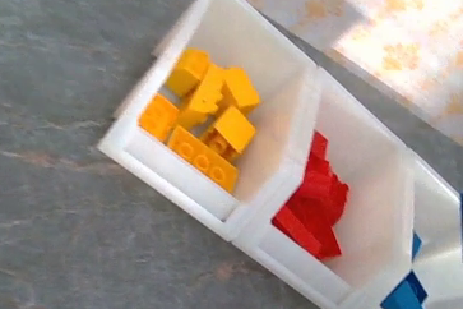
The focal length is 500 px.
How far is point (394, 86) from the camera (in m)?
0.704
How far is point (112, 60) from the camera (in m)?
0.419
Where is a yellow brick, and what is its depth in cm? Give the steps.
Position in the image: (193, 65)
Opposite edges: (176, 92), (202, 50)
Span in the image = √((202 − 176)² + (92 − 50)²) = 49 px
True span ≈ 4.3 cm
Distance from the camera = focal length × true span / span in the image = 500 × 4.3 / 49 = 43.9 cm
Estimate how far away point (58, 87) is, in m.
0.377
